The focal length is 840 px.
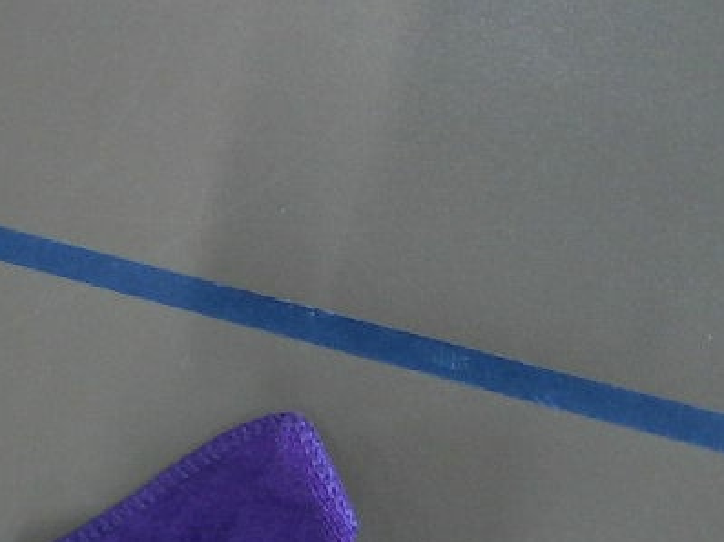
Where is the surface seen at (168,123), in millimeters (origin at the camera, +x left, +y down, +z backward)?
(56, -43, -244)

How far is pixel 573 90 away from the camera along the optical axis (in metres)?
0.233

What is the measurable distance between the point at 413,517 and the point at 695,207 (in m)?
0.114

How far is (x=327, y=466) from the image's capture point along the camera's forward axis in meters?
0.229

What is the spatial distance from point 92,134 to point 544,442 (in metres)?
0.156

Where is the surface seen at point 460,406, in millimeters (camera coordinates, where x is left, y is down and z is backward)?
(-27, 37, -233)

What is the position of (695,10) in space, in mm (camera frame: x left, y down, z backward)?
(-90, -71, -230)

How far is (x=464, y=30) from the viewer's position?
0.774 feet

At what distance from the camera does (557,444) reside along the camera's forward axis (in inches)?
9.07

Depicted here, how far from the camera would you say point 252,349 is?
240 mm

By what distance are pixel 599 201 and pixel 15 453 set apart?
18.2 centimetres

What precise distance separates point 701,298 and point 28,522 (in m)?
0.200

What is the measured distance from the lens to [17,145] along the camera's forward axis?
248 millimetres

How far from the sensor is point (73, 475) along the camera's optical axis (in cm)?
24.4

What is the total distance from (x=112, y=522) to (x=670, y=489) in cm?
15.4

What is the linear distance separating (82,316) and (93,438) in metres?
0.036

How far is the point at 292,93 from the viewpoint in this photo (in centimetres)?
24.0

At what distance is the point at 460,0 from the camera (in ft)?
0.775
